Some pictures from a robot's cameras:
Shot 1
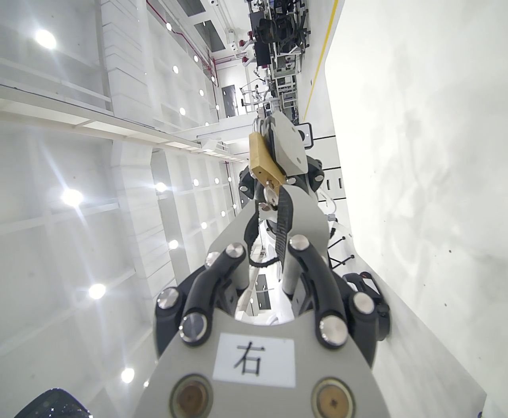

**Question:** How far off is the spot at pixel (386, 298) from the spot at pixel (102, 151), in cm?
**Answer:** 506.5 centimeters

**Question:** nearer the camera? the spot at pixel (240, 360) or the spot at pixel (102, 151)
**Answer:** The spot at pixel (240, 360)

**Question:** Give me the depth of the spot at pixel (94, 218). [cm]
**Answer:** 331.5 centimeters

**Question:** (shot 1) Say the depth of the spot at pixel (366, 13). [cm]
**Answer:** 31.0 centimeters

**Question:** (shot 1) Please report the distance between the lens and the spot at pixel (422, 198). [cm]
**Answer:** 27.0 centimeters

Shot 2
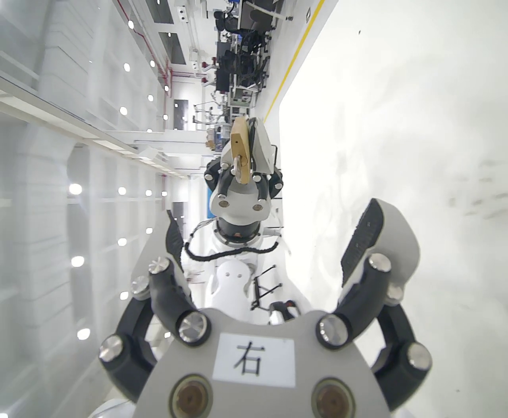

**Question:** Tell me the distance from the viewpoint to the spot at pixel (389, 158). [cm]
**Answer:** 24.1 centimeters

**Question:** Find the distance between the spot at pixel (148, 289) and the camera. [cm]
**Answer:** 8.5 centimeters

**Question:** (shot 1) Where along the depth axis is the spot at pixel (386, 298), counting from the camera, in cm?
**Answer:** 160.9 centimeters

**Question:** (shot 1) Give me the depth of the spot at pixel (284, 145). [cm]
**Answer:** 17.4 centimeters

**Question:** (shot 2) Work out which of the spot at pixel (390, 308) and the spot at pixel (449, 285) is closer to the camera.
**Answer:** The spot at pixel (390, 308)

